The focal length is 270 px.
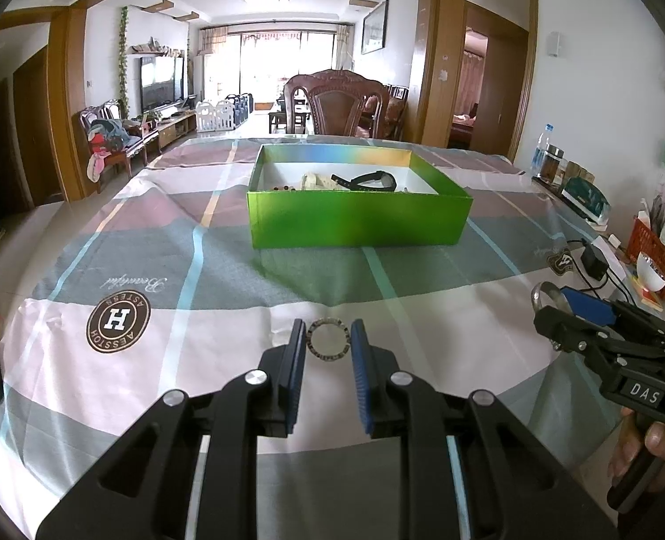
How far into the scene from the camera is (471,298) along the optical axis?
0.898ft

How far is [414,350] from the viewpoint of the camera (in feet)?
0.718

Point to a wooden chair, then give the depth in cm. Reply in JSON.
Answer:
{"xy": [338, 106], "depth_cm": 99.0}

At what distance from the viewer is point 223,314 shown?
22.9cm

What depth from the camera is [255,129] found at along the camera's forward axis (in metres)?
4.024

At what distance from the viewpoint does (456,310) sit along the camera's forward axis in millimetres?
258

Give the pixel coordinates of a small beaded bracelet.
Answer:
(328, 321)

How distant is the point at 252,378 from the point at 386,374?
0.043 metres

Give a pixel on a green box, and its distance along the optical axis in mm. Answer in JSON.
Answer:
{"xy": [358, 217], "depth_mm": 296}

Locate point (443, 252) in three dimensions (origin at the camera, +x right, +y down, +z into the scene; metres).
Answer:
(0.146, -0.022, 0.336)

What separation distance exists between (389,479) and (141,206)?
1.624ft

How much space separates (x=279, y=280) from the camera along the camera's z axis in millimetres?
270

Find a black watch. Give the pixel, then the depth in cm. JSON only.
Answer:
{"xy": [366, 180], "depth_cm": 45.5}

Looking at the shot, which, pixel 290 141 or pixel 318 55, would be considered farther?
pixel 318 55

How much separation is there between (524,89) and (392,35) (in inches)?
102.96

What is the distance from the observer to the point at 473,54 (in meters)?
3.392

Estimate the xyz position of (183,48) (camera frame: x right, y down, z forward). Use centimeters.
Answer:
(-285.9, -421.6, 327.3)

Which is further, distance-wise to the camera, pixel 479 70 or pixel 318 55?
pixel 318 55

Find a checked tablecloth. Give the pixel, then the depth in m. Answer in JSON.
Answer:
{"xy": [106, 252], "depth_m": 0.274}

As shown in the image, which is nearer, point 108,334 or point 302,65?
point 108,334

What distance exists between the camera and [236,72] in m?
4.270

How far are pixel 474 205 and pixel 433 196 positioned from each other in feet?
0.797

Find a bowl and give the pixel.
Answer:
(649, 276)
